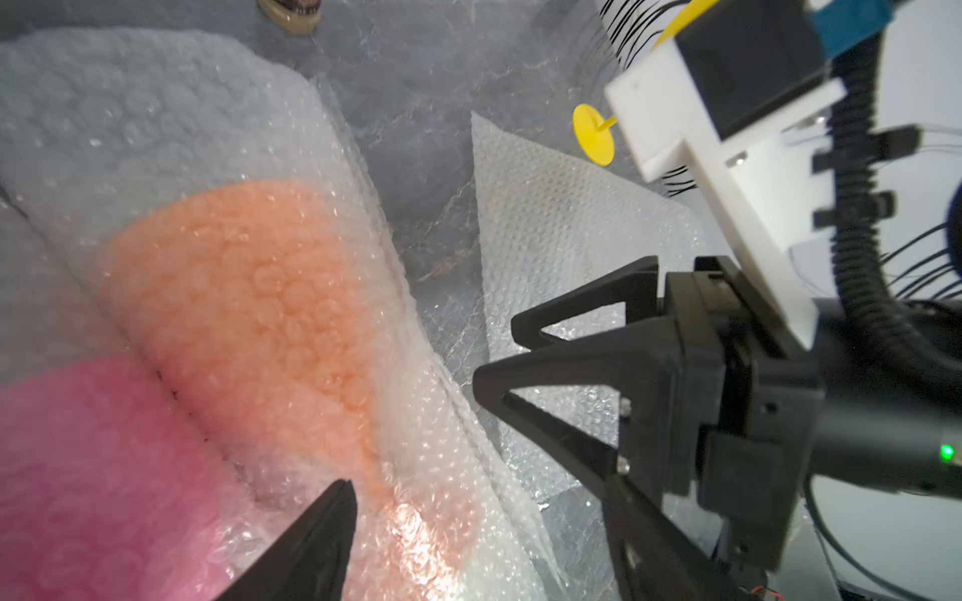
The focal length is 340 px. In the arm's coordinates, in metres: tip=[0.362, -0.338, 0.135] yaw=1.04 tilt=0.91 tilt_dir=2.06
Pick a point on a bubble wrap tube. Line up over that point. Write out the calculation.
Bubble wrap tube: at (85, 495)
Going straight down, the gripper lands at: (380, 455)
Offset right in the image: about -0.091 m
Offset up in the image: about 0.001 m
Image right, in the arm's axes = (cos(yaw), sin(yaw)) = (cos(1.04), sin(1.04)) = (0.506, 0.862)
Image up, in the arm's axes = (-sin(yaw), cos(yaw)) = (-0.862, 0.506)
Move = offset right * image right + offset up * image up = -0.091 * (0.506, 0.862) + 0.001 * (-0.862, 0.506) = (-0.047, -0.078) m
Target = tip + move = (0.362, -0.338) + (-0.047, -0.078) = (0.315, -0.416) m
Length of the move = sqrt((-0.047)^2 + (-0.078)^2) = 0.091 m
Lined up already (within 0.02 m)? 0.091 >= 0.02, so no
